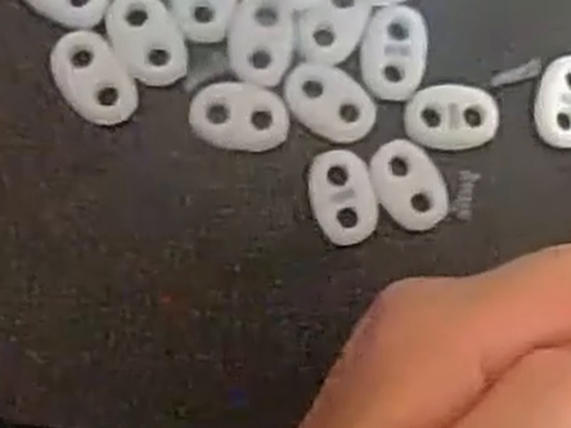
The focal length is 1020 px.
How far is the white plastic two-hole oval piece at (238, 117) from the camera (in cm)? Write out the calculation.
Endpoints: (188, 117), (289, 117)
Physical size ≈ 2.4 cm
Size in the image = 289 - 188 = 101 px
Distance from the camera = focal length × physical size / size in the image = 1020 × 2.4 / 101 = 24.2 cm
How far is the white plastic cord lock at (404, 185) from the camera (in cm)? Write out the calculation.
Endpoints: (407, 140), (407, 231)
Physical size ≈ 2.2 cm
Size in the image = 231 - 140 = 91 px
Distance from the camera = focal length × physical size / size in the image = 1020 × 2.2 / 91 = 24.7 cm
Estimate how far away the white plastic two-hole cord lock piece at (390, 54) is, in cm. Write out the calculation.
Endpoints: (394, 5), (395, 103)
Physical size ≈ 2.3 cm
Size in the image = √((395 - 394)² + (103 - 5)²) = 98 px
Distance from the camera = focal length × physical size / size in the image = 1020 × 2.3 / 98 = 23.9 cm
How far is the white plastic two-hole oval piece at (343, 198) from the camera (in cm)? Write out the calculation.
Endpoints: (343, 150), (343, 247)
Physical size ≈ 2.3 cm
Size in the image = 247 - 150 = 97 px
Distance from the camera = focal length × physical size / size in the image = 1020 × 2.3 / 97 = 24.2 cm
